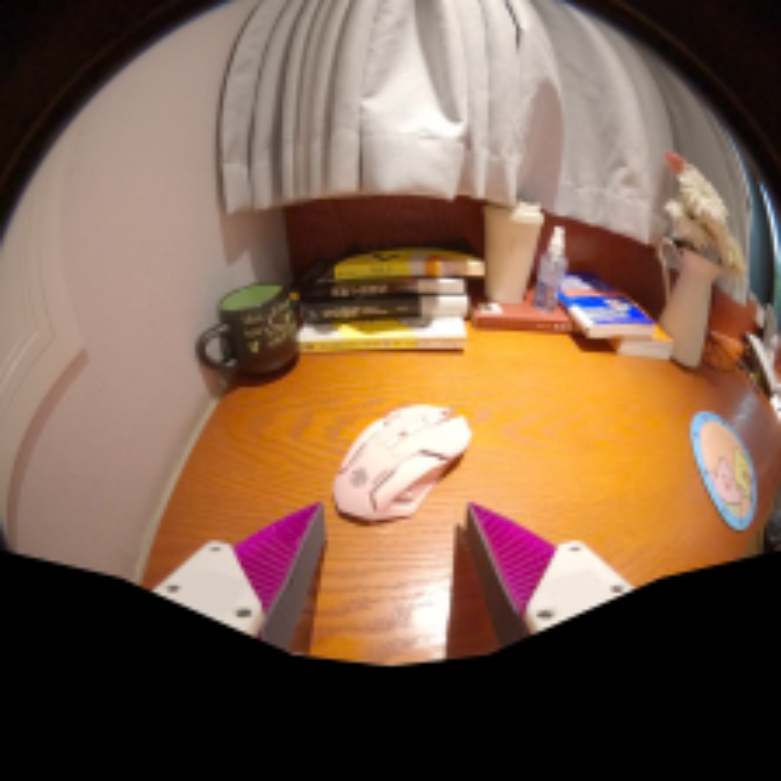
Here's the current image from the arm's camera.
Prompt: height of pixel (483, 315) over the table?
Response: around 0.9 inches

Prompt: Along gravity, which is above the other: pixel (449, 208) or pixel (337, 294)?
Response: pixel (449, 208)

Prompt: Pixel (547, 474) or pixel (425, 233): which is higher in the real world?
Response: pixel (425, 233)

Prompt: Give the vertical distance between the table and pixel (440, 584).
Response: around 0.0 inches

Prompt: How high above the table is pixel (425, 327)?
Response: around 1.0 inches

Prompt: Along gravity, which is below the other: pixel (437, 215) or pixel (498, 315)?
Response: pixel (498, 315)

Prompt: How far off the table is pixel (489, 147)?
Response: around 10.1 inches

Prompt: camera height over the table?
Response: around 8.2 inches

